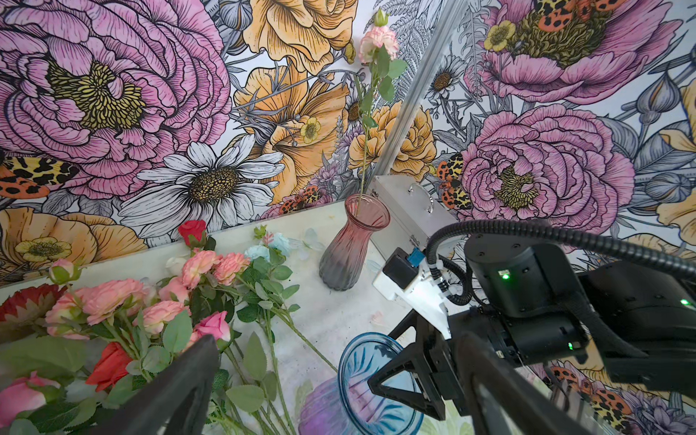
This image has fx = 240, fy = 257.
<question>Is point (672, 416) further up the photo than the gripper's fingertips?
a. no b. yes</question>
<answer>a</answer>
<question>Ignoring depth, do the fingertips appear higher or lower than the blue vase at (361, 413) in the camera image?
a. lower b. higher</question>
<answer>b</answer>
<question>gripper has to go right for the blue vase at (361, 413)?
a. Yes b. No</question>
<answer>a</answer>
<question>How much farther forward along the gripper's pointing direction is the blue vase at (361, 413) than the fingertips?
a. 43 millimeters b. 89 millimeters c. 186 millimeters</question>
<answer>b</answer>
